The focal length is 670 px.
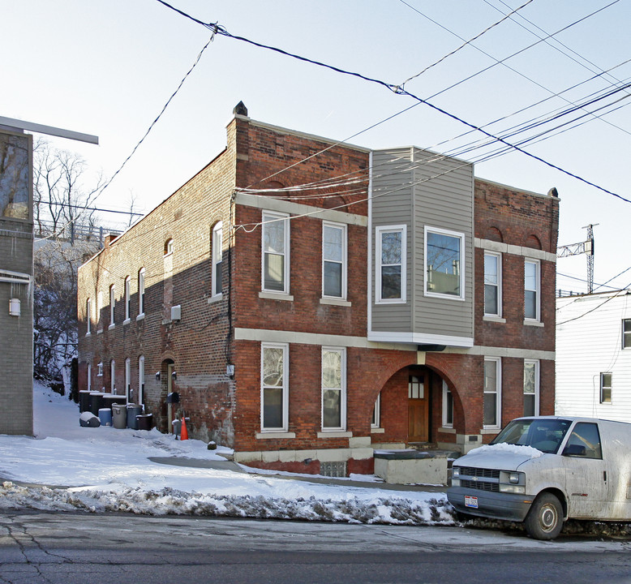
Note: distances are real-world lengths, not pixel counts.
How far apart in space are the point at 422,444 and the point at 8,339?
1125 cm

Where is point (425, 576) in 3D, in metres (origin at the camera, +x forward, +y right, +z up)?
(6.84, 1.13, -2.92)

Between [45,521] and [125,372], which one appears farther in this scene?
[125,372]

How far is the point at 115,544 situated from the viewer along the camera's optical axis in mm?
7180

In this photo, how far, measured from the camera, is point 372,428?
59.0ft

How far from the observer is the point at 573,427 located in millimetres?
10445

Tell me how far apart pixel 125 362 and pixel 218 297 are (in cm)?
928

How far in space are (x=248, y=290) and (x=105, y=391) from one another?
13269 millimetres

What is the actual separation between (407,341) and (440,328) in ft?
3.86

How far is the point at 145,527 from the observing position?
833 cm

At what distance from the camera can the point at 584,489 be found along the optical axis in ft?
33.1

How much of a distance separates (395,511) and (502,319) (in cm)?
1051

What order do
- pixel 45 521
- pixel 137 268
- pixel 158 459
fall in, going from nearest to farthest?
pixel 45 521 → pixel 158 459 → pixel 137 268

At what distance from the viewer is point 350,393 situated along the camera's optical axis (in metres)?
16.6

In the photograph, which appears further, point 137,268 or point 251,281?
point 137,268

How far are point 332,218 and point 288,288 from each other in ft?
7.19

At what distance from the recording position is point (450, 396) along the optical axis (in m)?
19.9

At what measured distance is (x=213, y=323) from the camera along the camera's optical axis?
16125 millimetres

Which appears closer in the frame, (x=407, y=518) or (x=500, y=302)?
(x=407, y=518)

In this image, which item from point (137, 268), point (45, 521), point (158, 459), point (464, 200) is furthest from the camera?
point (137, 268)

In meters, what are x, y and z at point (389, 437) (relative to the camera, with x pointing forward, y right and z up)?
(18.25, 2.04, -3.99)

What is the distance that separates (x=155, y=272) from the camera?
20688mm

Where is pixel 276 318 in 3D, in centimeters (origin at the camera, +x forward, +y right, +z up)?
(1569, -91, -62)
